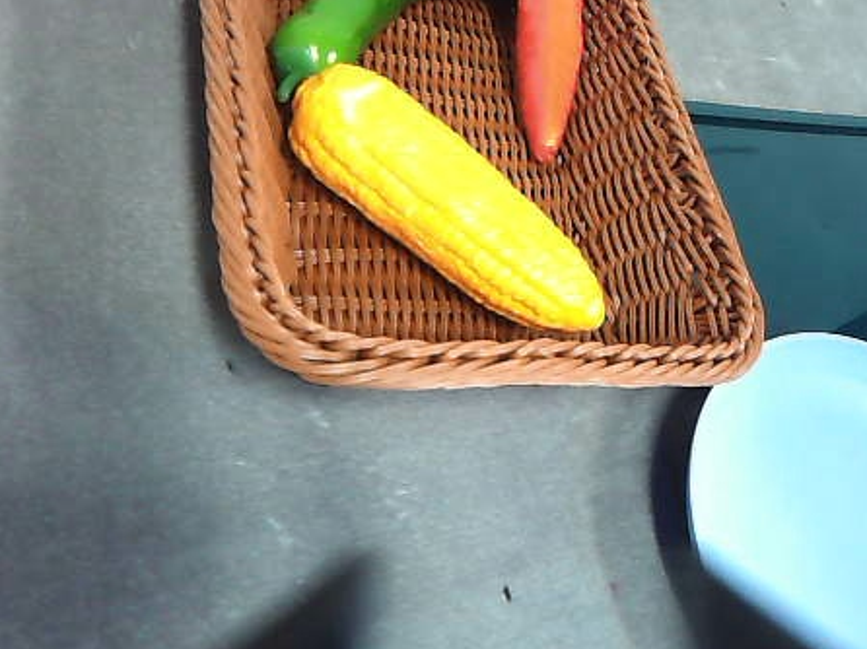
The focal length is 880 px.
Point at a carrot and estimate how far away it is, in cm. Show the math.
Pixel: (551, 10)
Opposite edges: (516, 26), (584, 26)
Span in the image = 584 - 516 = 68 px
True span ≈ 3.1 cm
Distance from the camera = focal length · true span / span in the image = 880 · 3.1 / 68 = 40.1 cm
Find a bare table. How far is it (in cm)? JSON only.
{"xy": [86, 475], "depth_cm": 27.5}
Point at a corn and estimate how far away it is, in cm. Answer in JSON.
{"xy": [444, 197], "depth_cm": 31.7}
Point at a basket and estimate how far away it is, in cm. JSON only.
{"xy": [257, 259], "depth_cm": 26.0}
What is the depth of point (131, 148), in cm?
34.0
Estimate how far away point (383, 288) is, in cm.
33.9
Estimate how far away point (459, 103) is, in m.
0.406
